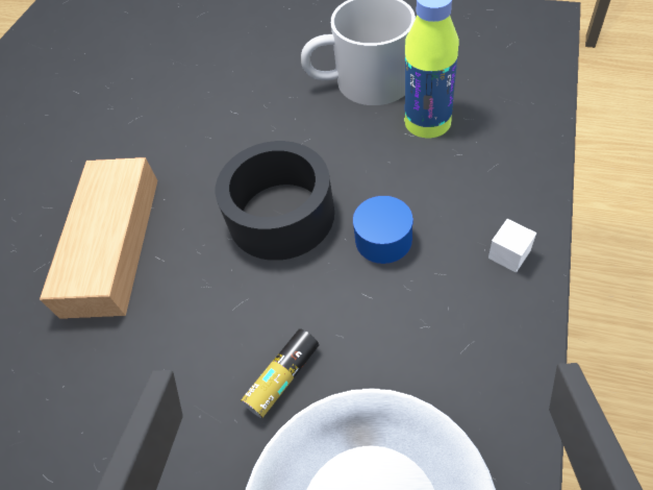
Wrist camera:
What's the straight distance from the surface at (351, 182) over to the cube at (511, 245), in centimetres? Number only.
17.0

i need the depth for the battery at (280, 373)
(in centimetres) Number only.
43.7

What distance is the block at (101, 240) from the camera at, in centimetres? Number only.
50.8

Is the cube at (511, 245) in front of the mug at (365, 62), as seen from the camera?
Yes

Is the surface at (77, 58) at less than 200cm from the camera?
Yes

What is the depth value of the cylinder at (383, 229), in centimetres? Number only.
48.8

